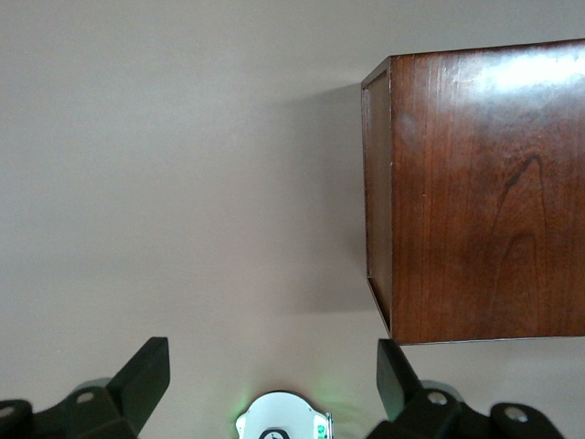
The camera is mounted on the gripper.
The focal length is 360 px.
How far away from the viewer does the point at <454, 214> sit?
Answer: 407 mm.
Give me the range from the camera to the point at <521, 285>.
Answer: 425 mm.
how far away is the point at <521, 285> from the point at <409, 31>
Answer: 409 mm.
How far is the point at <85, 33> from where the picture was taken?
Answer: 572 mm.
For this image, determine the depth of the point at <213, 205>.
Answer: 634 mm.
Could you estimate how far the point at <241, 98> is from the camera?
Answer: 588 mm.
